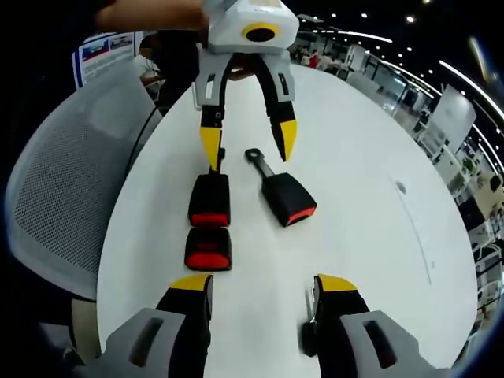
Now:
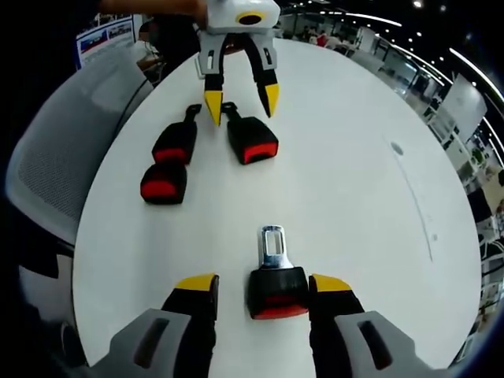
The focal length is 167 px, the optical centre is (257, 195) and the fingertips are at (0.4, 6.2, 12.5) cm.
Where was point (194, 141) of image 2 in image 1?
[229, 200]
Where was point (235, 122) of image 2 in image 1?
[270, 178]
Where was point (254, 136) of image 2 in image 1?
[294, 198]
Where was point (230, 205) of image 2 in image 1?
[278, 269]
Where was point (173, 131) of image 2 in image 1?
[205, 189]
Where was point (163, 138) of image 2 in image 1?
[196, 196]
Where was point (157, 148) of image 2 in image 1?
[194, 210]
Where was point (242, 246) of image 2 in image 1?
[293, 304]
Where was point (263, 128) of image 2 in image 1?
[300, 189]
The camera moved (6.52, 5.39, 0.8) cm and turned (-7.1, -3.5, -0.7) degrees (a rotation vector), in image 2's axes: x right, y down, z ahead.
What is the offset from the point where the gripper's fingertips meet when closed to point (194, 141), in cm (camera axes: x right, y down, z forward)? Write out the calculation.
In image 1: (229, 200)
Lens distortion: too large to triangulate
Depth ≈ 21.3 cm
Right of the camera ≈ -8.8 cm
Down from the camera ≈ -7.5 cm
Offset = (right, down, depth) - fingertips = (-8.8, -7.5, 21.3) - (0.4, 6.2, 12.5) = (-9.2, -13.7, 8.8) cm
Between the fingers? no
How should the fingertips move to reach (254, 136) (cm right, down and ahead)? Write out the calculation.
In image 1: (294, 198)
Lens distortion: small
Without the rotation = (294, 198) rotated by (7.1, 3.5, 0.7) degrees = (305, 178)
Parallax in x = 305 - 254 = 51 px
Pixels from centre = 305 - 257 = 48 px
Depth = (focal length × move right - pixels from centre × move ahead) / parallax = (167 × 6.52 - 48 × 0.8) / 51 = (1088.84 - 38.4) / 51 = 1050.44 / 51 = 20.6 cm
Right of the camera ≈ -0.4 cm
Down from the camera ≈ -7.5 cm
Offset = (right, down, depth) - fingertips = (-0.4, -7.5, 20.6) - (0.4, 6.2, 12.5) = (-0.8, -13.7, 8.1) cm
Between the fingers? no
